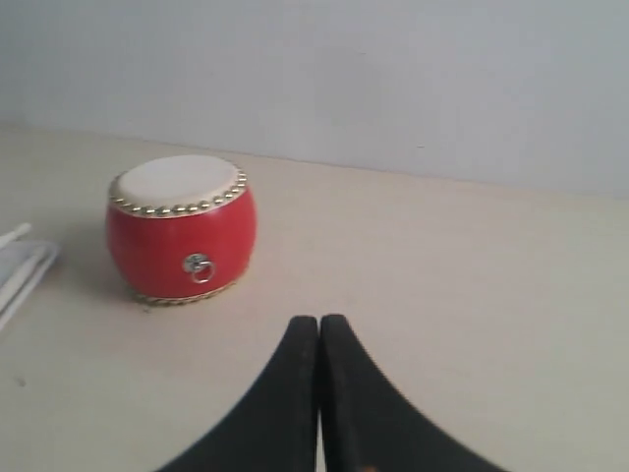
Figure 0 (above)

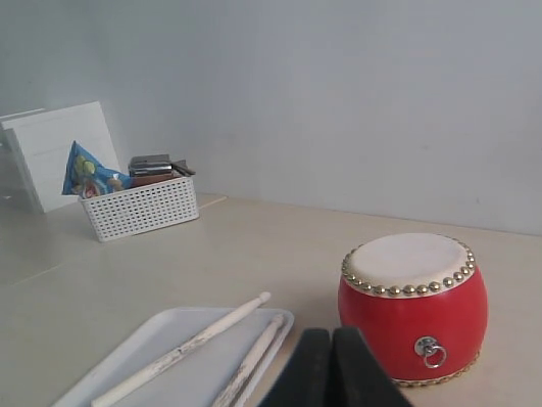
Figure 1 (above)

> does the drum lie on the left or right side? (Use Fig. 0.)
left
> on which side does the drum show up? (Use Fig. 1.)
right
